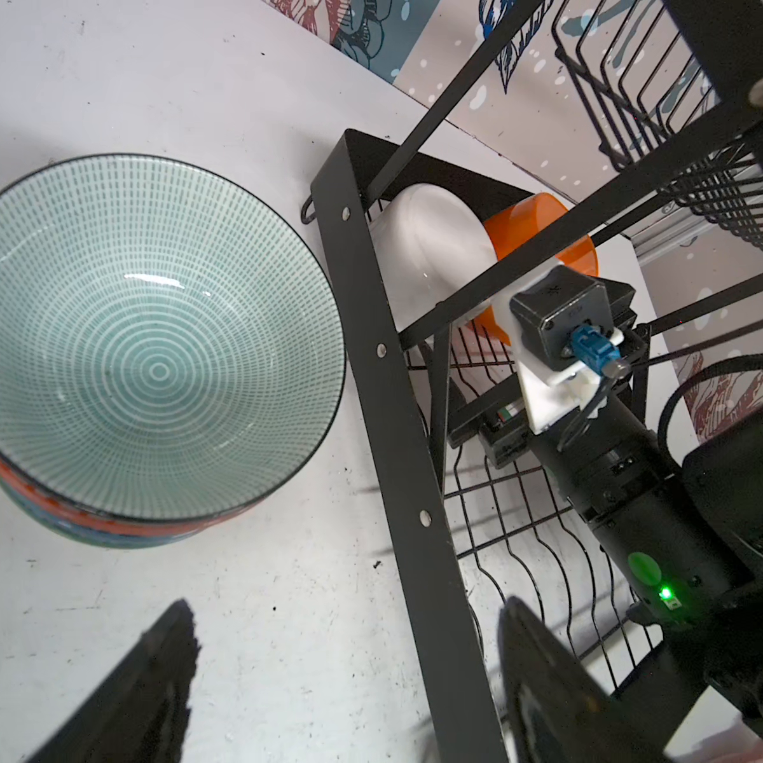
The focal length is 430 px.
When the teal bowl @ [140, 329] is moved to the dish rack @ [725, 136], does it go right or left in the photo?
right
The dish rack @ [725, 136] doesn't move. Which direction in the frame, up or down, does the teal bowl @ [140, 329] have to travel to reach it?
up
Does a 2.9 inches forward stroke of the gripper carry the fingertips past the teal bowl @ [140, 329]? (Y/N)
N
